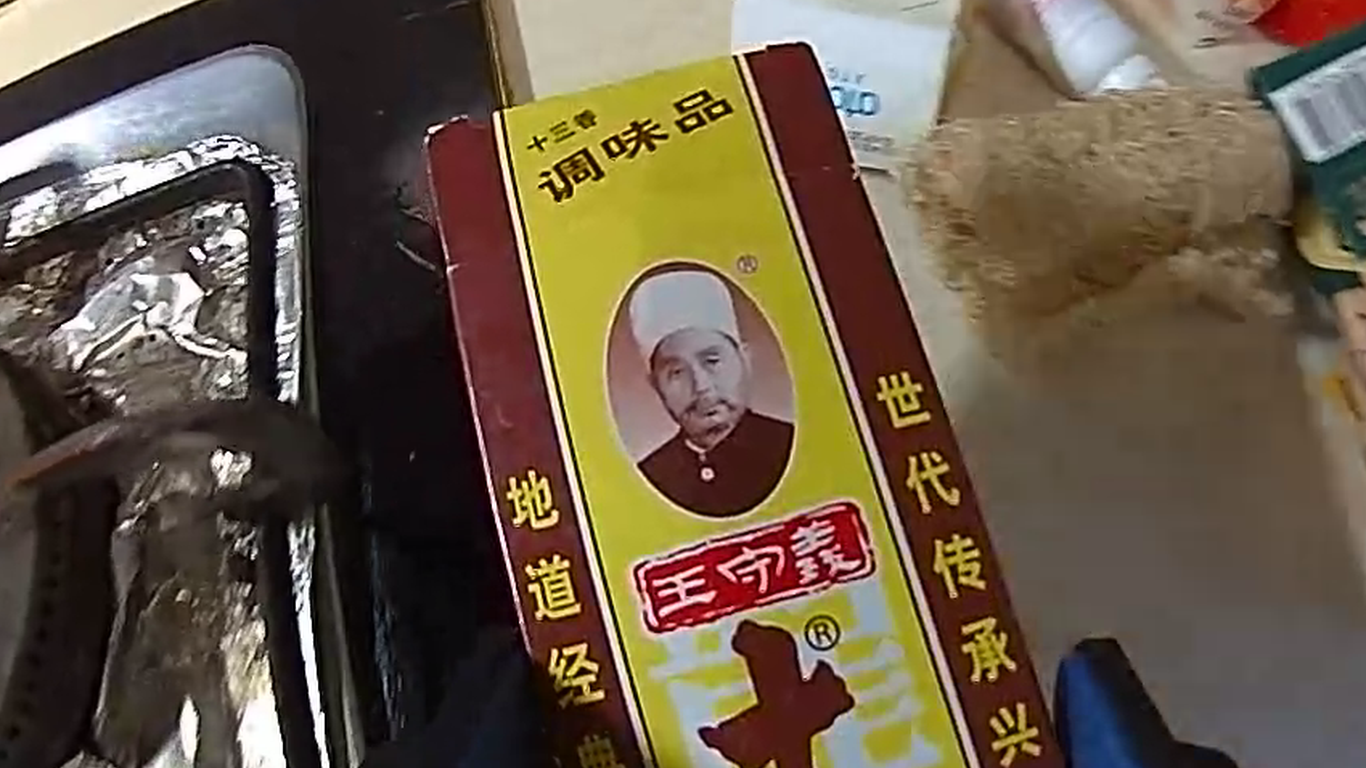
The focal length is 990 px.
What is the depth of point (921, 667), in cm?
11.6
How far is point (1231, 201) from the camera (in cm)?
18.6
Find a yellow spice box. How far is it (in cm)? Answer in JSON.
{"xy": [768, 592], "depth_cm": 11.8}
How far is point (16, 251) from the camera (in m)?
0.204
